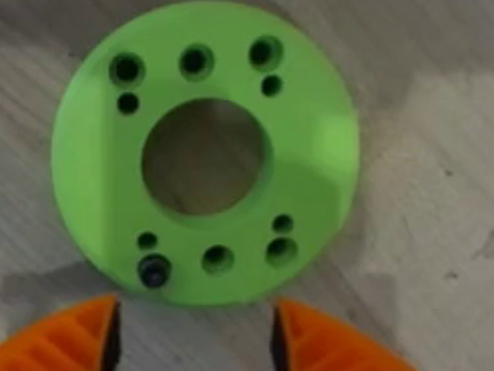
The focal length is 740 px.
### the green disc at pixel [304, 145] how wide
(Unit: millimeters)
88 millimeters.

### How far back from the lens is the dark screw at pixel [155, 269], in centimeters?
21.9 centimeters.

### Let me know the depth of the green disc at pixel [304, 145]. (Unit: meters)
0.209 meters.

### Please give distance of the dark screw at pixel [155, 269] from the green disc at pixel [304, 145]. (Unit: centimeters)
5.6 centimeters.

